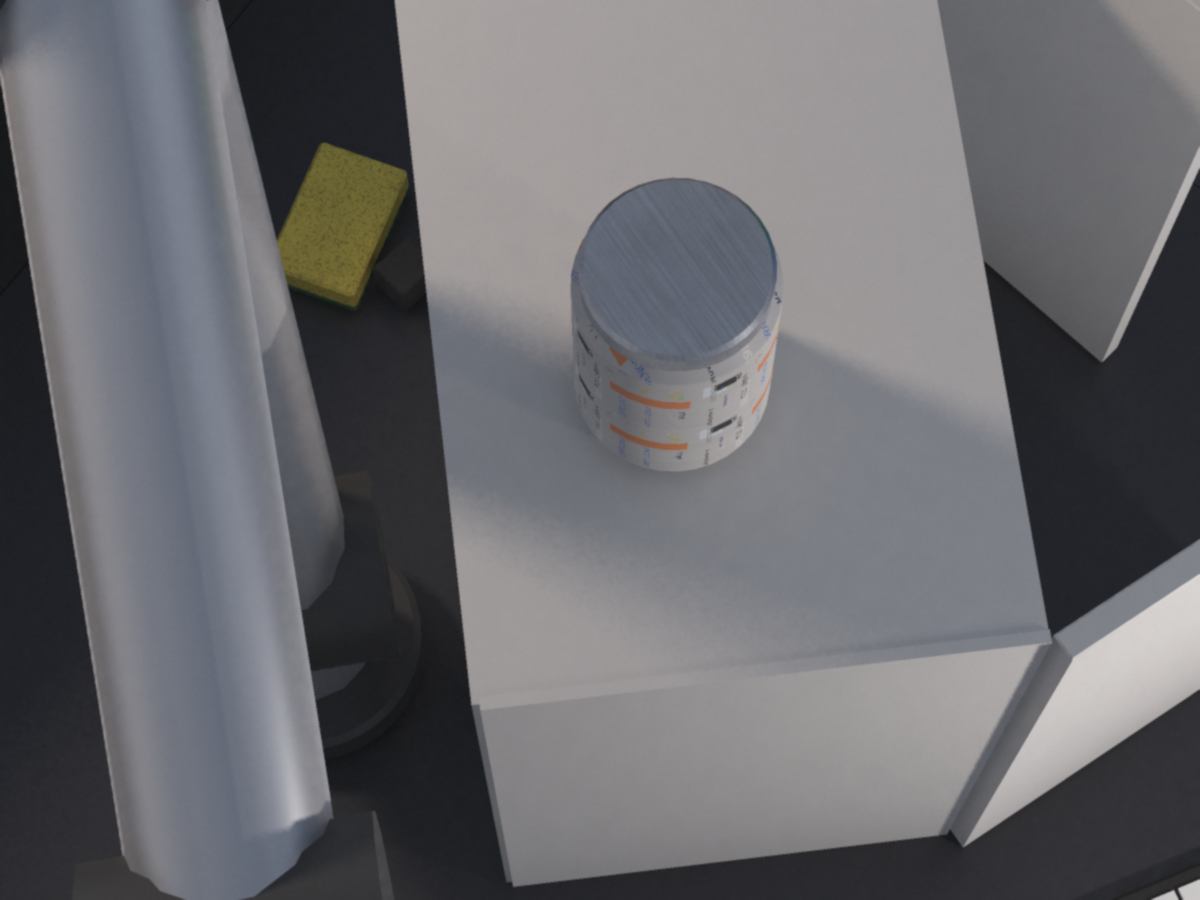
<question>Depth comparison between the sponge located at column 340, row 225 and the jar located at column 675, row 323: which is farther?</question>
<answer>The sponge</answer>
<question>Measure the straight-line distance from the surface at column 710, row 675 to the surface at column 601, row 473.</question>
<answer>0.3 ft</answer>
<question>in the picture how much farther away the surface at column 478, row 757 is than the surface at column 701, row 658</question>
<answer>1.4 ft</answer>
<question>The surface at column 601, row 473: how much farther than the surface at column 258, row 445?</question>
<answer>0.8 ft</answer>
